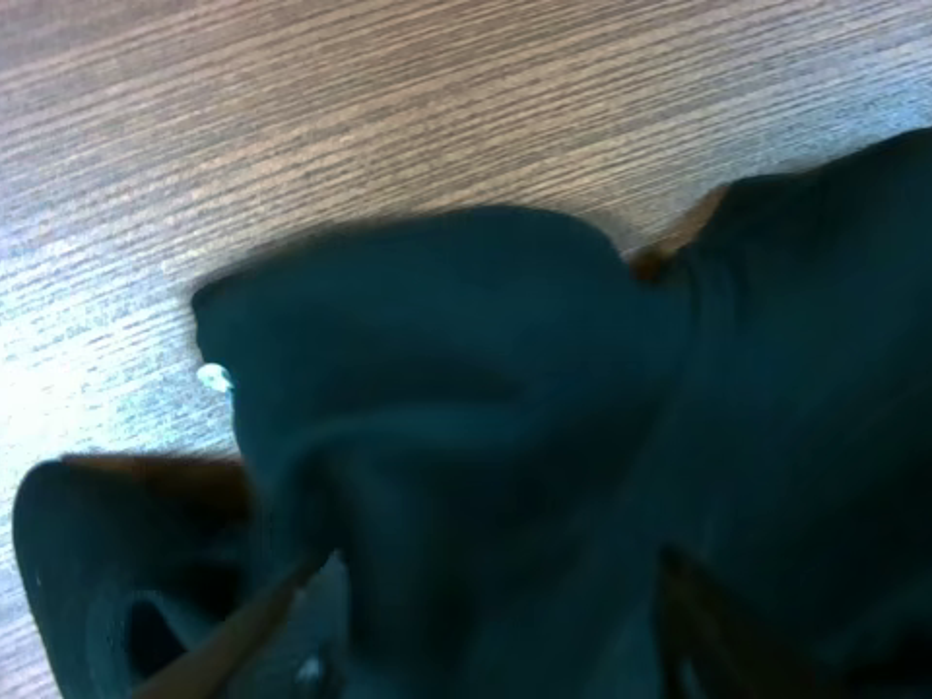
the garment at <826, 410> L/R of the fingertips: right
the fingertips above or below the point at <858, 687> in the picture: above
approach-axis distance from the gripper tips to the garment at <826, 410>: 10 cm
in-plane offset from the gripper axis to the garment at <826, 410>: 10 cm right, 3 cm down
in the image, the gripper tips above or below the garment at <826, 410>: below
